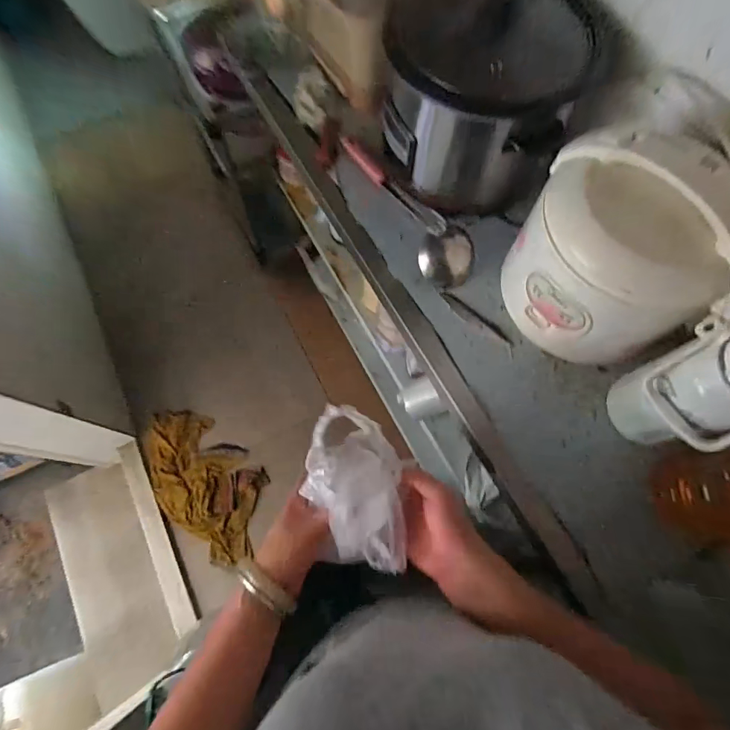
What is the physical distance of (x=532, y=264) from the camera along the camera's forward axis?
505 mm

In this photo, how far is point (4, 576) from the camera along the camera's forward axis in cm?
146.7

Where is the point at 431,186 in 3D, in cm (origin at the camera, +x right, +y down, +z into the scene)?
(10.4, -27.8, 64.8)

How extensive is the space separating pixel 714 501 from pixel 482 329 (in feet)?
1.089

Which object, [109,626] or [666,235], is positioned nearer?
[666,235]

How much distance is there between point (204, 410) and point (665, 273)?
1.266 m

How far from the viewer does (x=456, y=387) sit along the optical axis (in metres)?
0.581

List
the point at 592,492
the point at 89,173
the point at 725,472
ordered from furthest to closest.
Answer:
the point at 89,173, the point at 592,492, the point at 725,472

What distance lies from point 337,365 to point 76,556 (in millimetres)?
1014

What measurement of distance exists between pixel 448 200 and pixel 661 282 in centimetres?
33.7

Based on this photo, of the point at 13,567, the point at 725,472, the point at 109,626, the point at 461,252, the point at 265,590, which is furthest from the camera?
the point at 13,567

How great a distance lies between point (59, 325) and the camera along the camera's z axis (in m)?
1.315

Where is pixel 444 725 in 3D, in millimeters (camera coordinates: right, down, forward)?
(40, 182, 210)

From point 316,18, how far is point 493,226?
476mm

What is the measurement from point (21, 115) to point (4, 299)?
1335 mm

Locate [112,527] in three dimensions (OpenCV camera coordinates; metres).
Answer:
(-0.820, 0.527, 1.350)

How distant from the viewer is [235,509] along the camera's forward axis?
1.255m

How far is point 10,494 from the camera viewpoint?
1.521m

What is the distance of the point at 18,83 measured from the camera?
195.4 centimetres

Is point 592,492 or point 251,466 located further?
point 251,466

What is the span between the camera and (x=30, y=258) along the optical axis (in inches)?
54.09

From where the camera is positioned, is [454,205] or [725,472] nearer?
[725,472]

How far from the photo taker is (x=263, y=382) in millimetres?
1406
